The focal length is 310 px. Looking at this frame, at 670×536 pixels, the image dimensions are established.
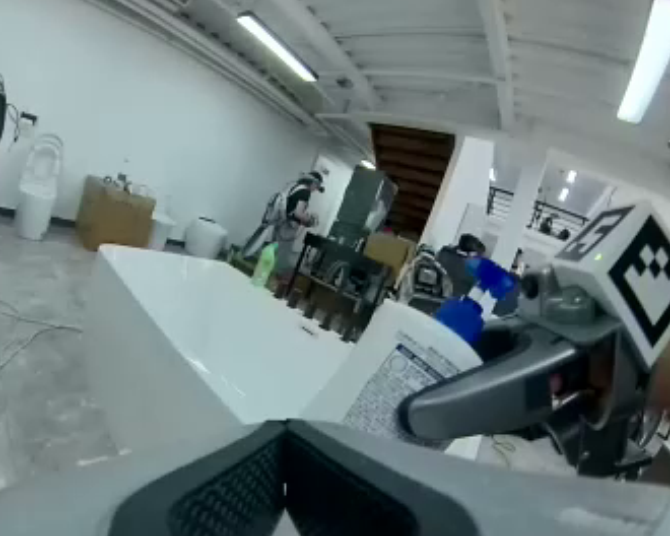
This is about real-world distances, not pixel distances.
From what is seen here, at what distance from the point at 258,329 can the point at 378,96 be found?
3924mm

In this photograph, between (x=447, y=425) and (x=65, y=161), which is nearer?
(x=447, y=425)

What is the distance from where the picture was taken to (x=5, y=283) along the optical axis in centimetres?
129.2

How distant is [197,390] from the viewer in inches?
24.40

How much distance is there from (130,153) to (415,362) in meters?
4.242

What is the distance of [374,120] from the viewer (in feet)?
14.467

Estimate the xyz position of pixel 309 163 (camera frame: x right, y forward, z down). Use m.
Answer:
(-0.484, 6.004, -2.122)

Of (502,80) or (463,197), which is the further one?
(463,197)

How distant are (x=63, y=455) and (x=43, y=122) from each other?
11.471 feet

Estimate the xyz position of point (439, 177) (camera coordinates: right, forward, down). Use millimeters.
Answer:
(1648, 4656, -1403)

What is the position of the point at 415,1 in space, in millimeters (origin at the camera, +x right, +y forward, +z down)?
(747, 2121, -2249)

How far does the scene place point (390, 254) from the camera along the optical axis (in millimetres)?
3917

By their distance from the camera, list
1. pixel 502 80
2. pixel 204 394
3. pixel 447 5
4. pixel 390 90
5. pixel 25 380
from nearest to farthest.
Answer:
pixel 204 394 < pixel 25 380 < pixel 447 5 < pixel 502 80 < pixel 390 90

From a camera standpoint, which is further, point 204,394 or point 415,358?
point 204,394

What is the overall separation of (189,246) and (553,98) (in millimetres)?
4806

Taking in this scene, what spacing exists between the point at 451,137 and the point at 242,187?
10.924ft

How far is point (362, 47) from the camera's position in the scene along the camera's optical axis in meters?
3.029

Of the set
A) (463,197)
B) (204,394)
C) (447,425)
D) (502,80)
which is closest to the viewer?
(447,425)

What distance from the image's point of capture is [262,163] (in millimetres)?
5016

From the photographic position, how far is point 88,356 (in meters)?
1.070

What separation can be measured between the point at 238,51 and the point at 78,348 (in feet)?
14.154

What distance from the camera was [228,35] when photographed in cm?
332.1

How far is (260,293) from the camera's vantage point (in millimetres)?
1473
